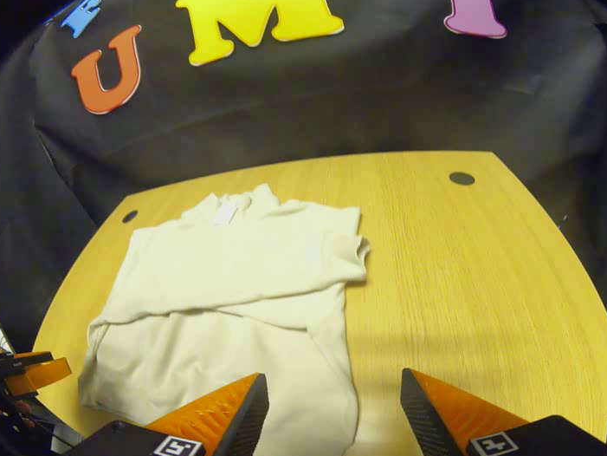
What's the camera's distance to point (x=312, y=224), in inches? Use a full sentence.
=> Seen from the camera, point (x=312, y=224) lies at a depth of 19.0 in.
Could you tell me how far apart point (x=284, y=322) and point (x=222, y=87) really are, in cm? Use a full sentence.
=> Point (x=222, y=87) lies at a distance from point (x=284, y=322) of about 62.1 cm.
